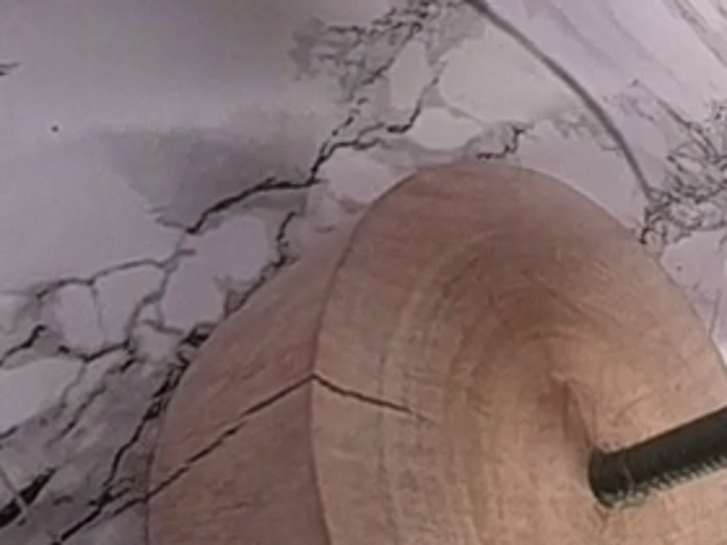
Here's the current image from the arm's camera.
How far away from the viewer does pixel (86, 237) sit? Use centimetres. 14.6 cm.
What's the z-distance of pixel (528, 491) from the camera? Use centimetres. 11.4 cm.
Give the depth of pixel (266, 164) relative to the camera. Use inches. 7.1 in.
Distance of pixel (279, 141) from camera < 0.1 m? No.
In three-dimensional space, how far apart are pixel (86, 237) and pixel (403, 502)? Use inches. 3.0 in.
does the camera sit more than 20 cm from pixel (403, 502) No.
